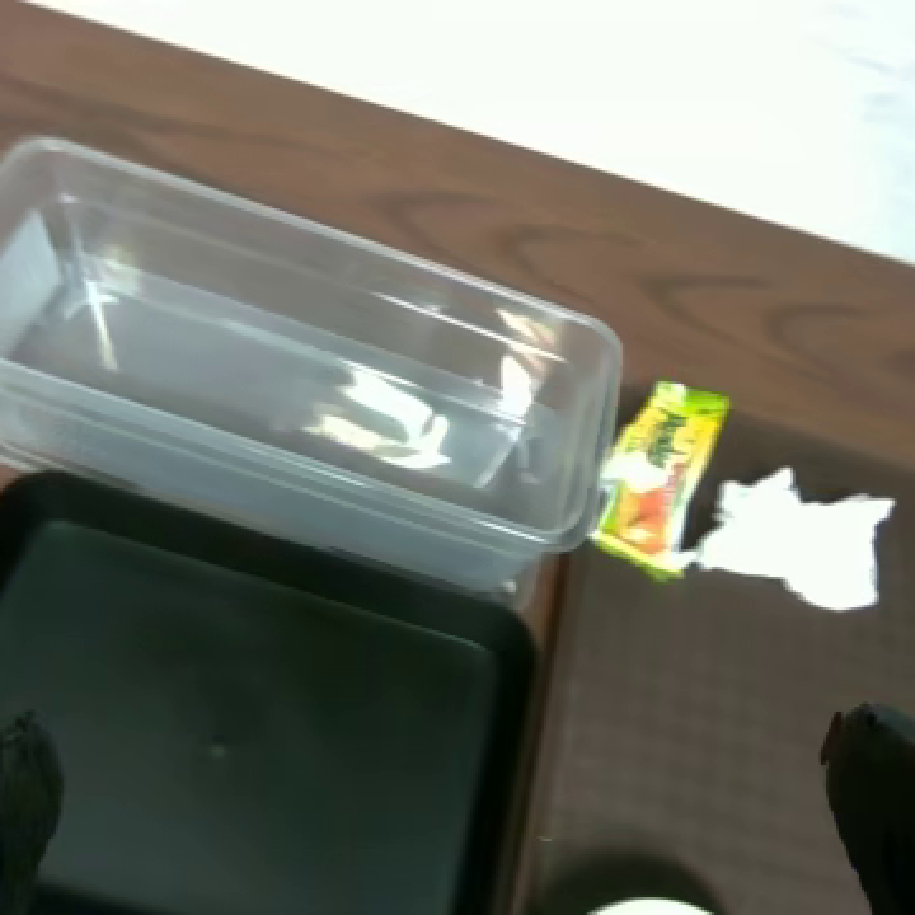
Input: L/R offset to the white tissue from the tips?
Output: 20 centimeters to the right
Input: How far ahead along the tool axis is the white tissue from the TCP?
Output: About 34 centimeters
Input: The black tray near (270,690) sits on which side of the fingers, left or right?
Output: Left
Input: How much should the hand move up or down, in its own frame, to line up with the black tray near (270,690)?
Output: 21 centimeters down
